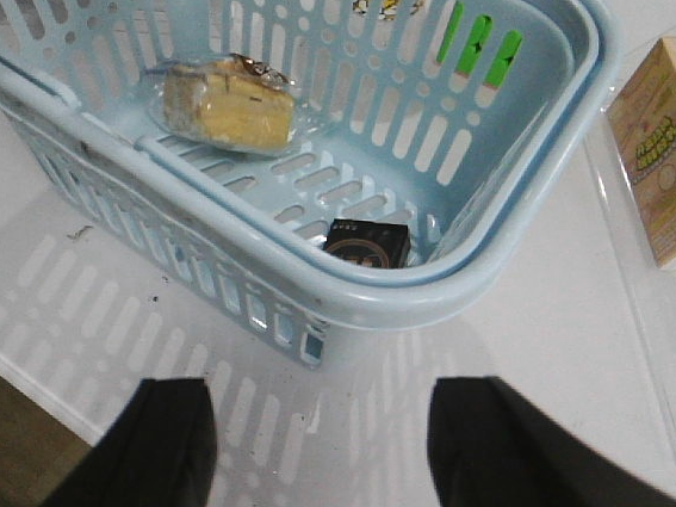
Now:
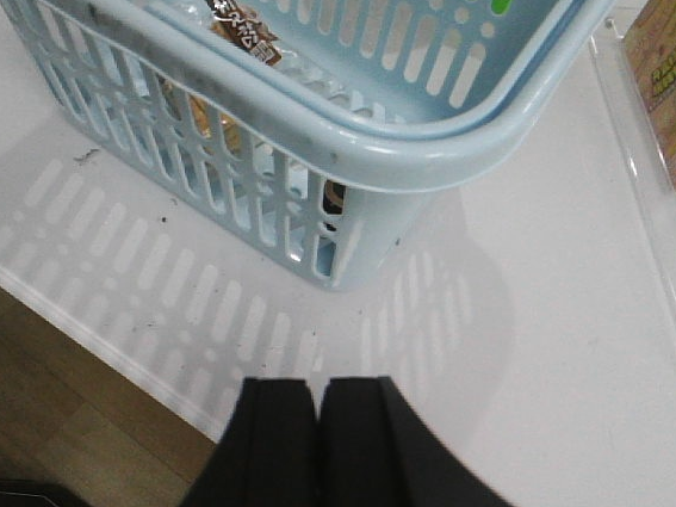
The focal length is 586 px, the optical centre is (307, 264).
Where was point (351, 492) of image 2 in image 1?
on the gripper
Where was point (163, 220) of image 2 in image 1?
[155, 299]
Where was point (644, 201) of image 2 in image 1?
[629, 274]
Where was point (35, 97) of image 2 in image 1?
[29, 171]
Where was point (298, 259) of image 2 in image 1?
[288, 342]
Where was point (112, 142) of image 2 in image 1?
[105, 223]
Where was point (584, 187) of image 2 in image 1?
[570, 261]
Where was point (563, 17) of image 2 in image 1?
[541, 148]
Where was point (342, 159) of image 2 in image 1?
[326, 303]
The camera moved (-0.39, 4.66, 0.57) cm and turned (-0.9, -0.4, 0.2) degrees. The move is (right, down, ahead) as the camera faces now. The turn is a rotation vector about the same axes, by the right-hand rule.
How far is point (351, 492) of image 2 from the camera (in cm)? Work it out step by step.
Match in image 1: it moves with the camera, so can't triangulate
Depth ≈ 8.1 cm
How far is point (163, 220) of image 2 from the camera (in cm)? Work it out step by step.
Match in image 1: (155, 299)
Lens distortion: small
Without the rotation = (155, 299) rotated by (0.9, 0.4, -0.2) degrees = (160, 290)
Disparity in y = 290 − 220 = 70 px
Pixels from centre = 290 − 264 = 26 px
Depth = (focal length × move down − pixels from centre × move ahead) / disparity = (586 × 4.66 − 26 × 0.57) / 70 = (2730.76 − 14.82) / 70 = 2715.94 / 70 = 38.8 cm
